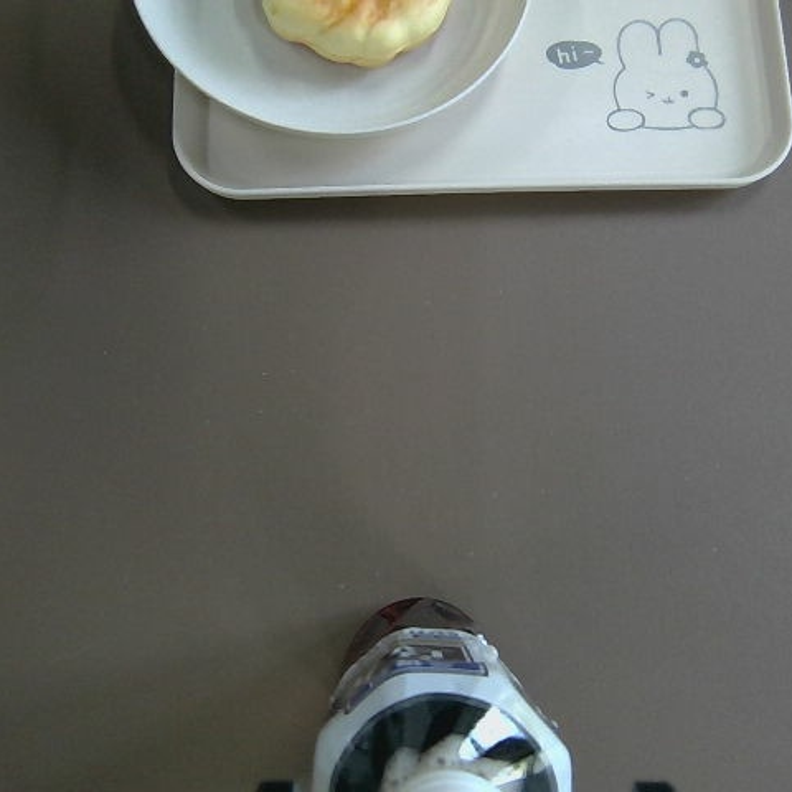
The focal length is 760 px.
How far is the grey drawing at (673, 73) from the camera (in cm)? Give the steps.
Real size ≈ 4.9 cm
Edges: (617, 75), (712, 73)
Size in the image = √((712 − 617)² + (75 − 73)²) = 95 px
Distance from the camera = focal length × real size ÷ size in the image = 760 × 4.9 ÷ 95 = 39.2 cm
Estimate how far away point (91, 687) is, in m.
0.34
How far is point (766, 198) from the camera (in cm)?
38.1
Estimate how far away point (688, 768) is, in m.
0.33
